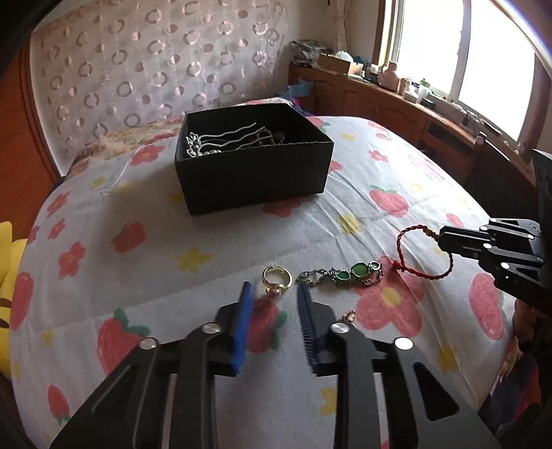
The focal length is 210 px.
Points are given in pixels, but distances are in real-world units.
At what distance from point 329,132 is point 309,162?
196mm

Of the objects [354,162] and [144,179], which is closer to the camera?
[144,179]

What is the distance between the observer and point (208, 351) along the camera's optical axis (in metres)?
0.07

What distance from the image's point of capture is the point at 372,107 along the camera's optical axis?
45.94 inches

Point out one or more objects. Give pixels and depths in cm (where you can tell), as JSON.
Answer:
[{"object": "red cord bracelet", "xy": [413, 252]}, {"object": "wooden sideboard", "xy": [431, 117], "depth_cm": 83.7}, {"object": "green-stone bracelet", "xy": [348, 273]}, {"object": "black box", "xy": [255, 179], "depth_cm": 16.5}, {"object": "gold ring", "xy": [276, 278]}]

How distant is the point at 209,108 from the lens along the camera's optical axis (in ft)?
5.52

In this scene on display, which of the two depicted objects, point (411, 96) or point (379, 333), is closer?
point (379, 333)

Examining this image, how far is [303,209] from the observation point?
188 mm

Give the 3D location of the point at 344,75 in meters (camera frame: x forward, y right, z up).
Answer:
(1.248, 0.535, 1.241)

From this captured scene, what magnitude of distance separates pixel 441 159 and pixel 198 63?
78.06 inches

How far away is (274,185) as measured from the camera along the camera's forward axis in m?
0.18

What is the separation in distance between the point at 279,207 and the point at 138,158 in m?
0.23

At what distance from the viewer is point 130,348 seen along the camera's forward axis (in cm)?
9.9

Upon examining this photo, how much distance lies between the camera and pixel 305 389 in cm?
9.6

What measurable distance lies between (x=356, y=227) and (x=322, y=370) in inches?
5.41

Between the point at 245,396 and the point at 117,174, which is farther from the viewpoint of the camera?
the point at 117,174

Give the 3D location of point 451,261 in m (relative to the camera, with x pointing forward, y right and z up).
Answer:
(0.143, 0.160, -0.024)

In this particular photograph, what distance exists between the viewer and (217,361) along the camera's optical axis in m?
0.06
